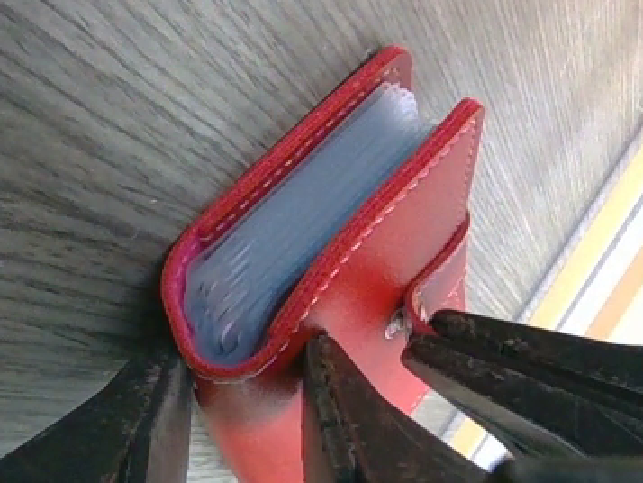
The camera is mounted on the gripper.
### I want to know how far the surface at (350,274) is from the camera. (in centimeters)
Maybe 13.3 centimeters.

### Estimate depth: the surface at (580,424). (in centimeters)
13.9 centimeters, roughly.

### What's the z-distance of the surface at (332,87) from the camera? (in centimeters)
Looks like 14.9 centimeters.

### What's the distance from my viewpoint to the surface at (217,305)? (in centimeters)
Roughly 12.7 centimeters.

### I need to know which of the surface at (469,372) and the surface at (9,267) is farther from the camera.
The surface at (469,372) is further away.

